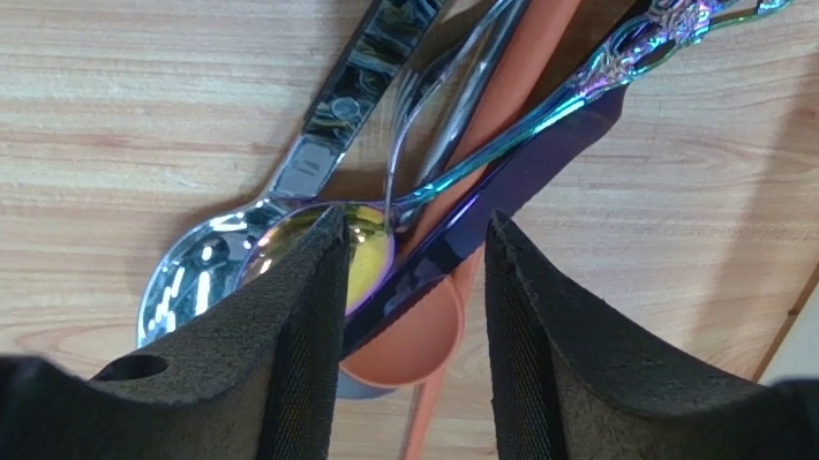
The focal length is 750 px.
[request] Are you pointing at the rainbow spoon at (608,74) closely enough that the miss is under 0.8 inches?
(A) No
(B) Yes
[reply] (A)
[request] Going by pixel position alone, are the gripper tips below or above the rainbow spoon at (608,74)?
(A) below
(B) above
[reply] (A)
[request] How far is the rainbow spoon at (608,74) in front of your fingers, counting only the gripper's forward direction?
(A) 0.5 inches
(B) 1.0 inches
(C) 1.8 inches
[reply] (B)
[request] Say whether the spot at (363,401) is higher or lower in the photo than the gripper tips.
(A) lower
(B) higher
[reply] (A)
